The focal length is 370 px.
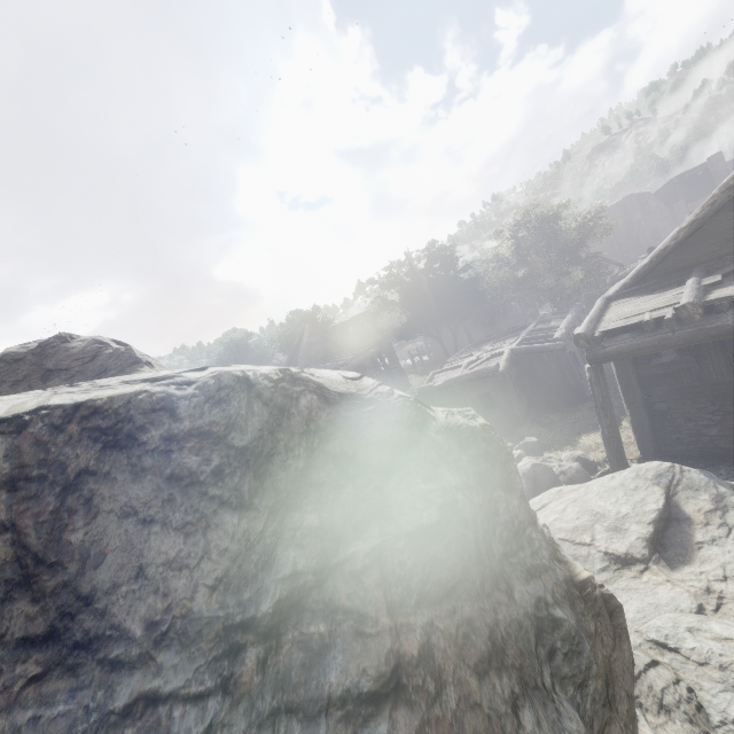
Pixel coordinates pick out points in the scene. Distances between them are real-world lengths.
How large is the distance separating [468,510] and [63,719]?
1.27 meters

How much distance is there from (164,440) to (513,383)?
57.6ft

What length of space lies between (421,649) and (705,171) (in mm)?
83516

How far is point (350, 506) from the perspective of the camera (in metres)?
1.42

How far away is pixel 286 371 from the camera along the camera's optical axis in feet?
5.27

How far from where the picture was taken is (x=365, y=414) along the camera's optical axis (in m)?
1.61

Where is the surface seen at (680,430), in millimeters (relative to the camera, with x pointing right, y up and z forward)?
(8827, -1791, 10328)

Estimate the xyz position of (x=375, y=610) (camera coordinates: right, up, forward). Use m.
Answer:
(0.03, -0.73, 1.10)

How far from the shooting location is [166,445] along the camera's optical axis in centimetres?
123

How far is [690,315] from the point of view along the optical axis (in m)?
7.77

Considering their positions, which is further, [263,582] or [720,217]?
[720,217]

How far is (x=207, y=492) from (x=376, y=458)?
66cm

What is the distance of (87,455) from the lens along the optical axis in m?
1.13

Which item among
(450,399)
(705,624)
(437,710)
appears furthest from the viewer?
(450,399)

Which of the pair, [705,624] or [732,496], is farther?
[732,496]

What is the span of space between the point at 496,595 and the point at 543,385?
18.2 metres

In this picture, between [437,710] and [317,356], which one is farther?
[317,356]

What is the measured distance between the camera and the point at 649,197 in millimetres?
55906

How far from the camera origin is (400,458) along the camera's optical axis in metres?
1.57

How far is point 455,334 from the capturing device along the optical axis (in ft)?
114

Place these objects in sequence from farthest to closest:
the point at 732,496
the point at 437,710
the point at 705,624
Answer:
the point at 732,496
the point at 705,624
the point at 437,710

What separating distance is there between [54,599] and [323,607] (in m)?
0.73

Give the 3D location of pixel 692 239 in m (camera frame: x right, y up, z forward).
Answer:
(7.98, 3.14, 9.01)
